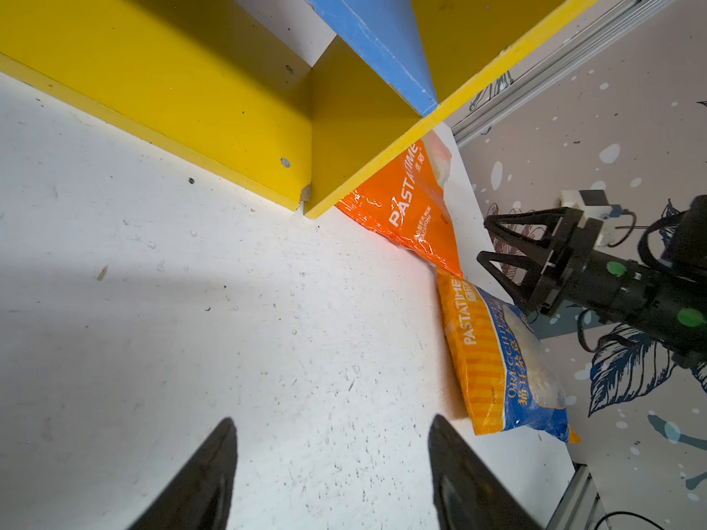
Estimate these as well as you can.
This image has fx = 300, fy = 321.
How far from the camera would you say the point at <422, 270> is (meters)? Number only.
0.408

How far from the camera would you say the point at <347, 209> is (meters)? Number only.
0.317

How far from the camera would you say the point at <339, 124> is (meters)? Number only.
0.273

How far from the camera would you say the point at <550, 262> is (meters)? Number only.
0.330

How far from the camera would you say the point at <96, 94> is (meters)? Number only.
0.167

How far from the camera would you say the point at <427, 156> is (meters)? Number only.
0.430

